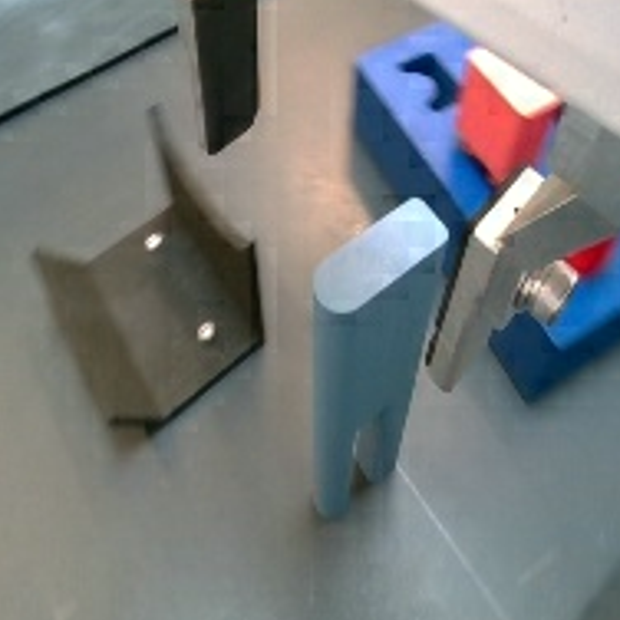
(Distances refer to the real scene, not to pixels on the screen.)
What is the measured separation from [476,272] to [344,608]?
20.6cm

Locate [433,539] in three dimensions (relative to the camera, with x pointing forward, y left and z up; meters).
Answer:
(0.288, -0.069, -0.096)

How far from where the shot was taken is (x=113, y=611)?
10.61 inches

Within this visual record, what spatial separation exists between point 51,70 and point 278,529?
0.380 meters

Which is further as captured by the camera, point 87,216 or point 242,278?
point 87,216

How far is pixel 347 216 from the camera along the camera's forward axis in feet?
1.314

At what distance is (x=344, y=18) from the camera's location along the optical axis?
0.525 m

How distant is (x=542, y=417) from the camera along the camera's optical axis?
322mm

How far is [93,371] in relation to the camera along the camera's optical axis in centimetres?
29.7

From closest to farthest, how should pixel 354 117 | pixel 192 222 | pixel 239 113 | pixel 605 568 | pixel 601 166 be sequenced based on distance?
pixel 601 166 < pixel 239 113 < pixel 605 568 < pixel 192 222 < pixel 354 117

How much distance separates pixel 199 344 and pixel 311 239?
0.350 ft

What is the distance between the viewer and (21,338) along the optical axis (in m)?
0.350

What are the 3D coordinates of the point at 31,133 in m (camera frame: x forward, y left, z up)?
(0.448, 0.246, 0.117)

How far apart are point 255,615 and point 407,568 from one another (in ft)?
0.277

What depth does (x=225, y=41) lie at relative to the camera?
152 mm

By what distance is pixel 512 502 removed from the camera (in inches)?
11.71

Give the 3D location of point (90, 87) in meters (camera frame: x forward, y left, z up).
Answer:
(0.477, 0.204, 0.156)

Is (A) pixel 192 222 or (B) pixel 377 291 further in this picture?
(A) pixel 192 222

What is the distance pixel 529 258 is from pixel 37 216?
15.72 inches

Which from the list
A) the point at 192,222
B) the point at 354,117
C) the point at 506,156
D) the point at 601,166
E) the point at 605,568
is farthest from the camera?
the point at 354,117

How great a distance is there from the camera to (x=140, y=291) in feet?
1.176

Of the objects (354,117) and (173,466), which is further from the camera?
(354,117)

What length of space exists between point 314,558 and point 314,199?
0.689 feet
